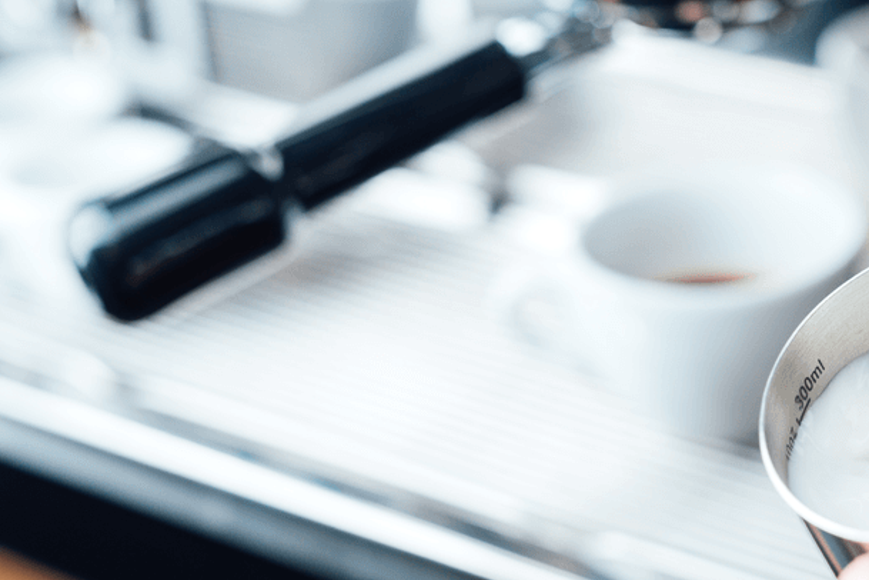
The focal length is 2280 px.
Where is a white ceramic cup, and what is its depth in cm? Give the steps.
Position in the image: (692, 287)
Edge pixels: (558, 350), (861, 209)
Apparent span = √((861 − 558)² + (350 − 209)²) = 334 px
Real span ≈ 9.6 cm
Distance = focal length × real span ÷ apparent span = 2280 × 9.6 ÷ 334 = 65.5 cm
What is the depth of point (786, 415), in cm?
43.2
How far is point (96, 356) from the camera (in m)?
0.721
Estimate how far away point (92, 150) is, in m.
0.807
